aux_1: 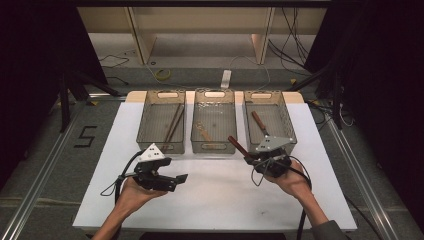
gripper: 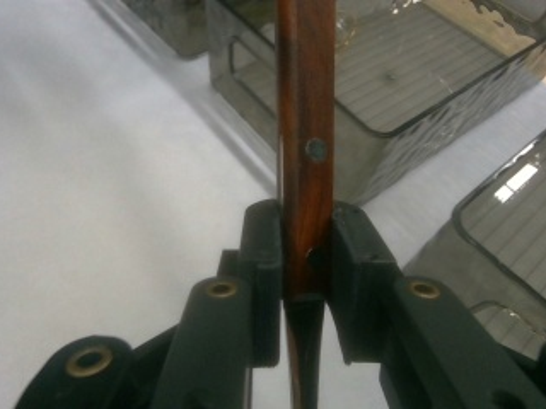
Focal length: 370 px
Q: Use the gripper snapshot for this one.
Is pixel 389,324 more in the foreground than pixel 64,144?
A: yes
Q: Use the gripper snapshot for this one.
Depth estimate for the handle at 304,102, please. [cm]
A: 8.2
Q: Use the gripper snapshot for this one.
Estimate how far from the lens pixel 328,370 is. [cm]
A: 18.5
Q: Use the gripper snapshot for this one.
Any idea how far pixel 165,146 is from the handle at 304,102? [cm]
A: 18.4
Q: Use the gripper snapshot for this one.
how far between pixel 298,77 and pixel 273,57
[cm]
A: 12.3
